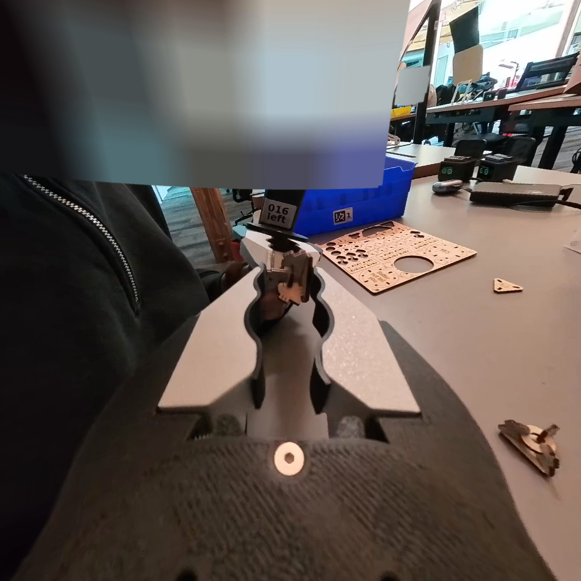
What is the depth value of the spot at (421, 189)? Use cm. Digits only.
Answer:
64.3
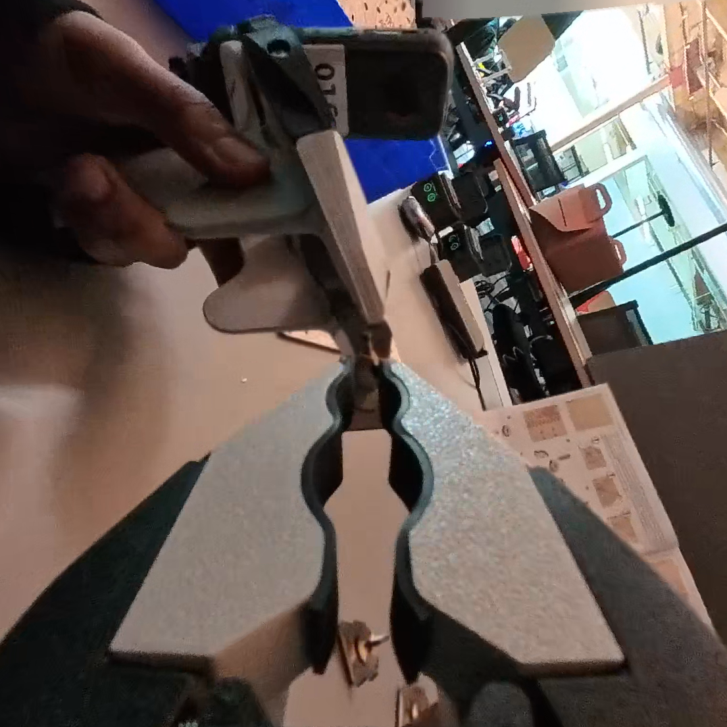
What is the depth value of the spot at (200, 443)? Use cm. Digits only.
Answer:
24.8
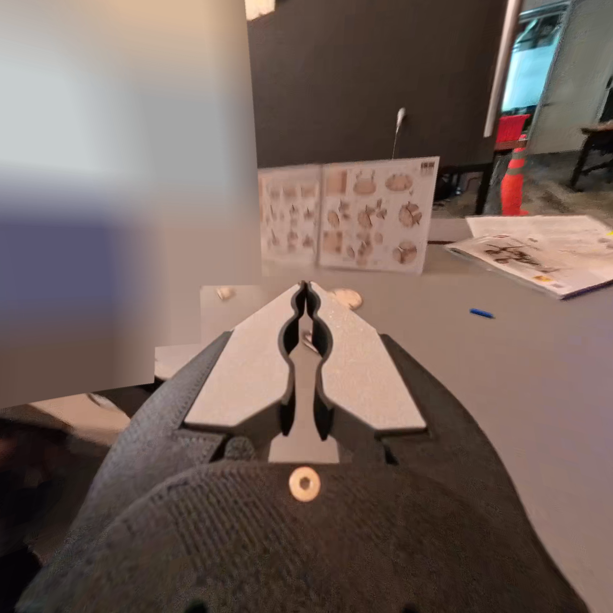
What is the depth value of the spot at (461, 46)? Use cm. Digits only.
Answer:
35.2
